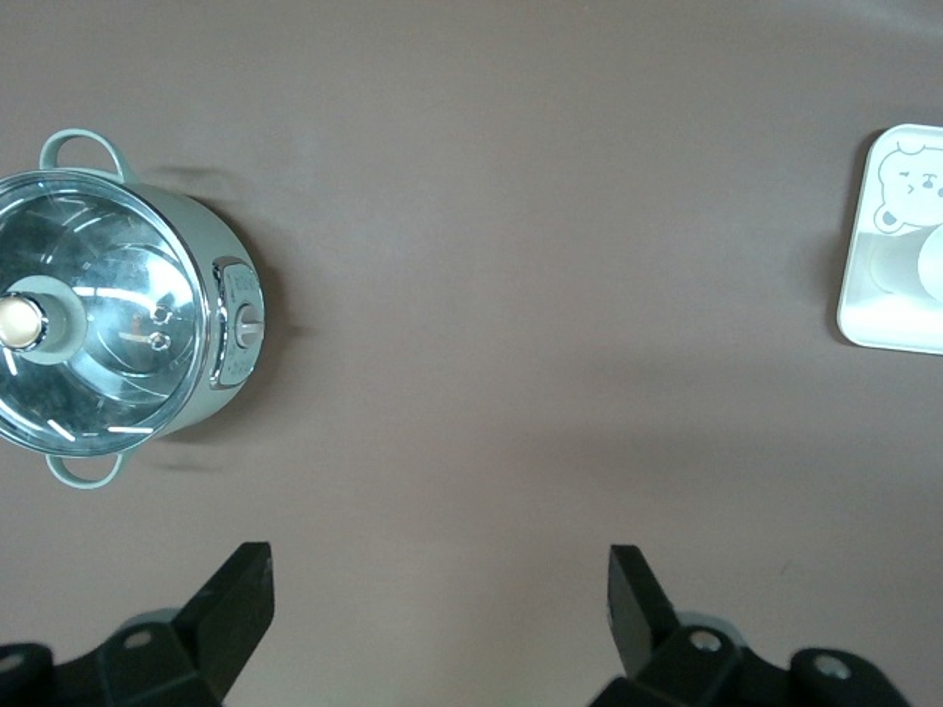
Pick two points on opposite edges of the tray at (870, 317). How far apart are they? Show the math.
Real size: about 22.0 cm
Edges: (889, 128), (889, 349)
Size in pixels = 349 - 128 = 221 px
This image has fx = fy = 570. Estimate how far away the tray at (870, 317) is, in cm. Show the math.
Depth = focal length * real size / size in pixels = 570 * 22.0 / 221 = 56.7 cm
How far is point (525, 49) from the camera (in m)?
0.56
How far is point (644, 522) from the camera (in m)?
0.62
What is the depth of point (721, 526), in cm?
62.2
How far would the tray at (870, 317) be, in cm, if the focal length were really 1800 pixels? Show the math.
Depth = focal length * real size / size in pixels = 1800 * 22.0 / 221 = 179.2 cm
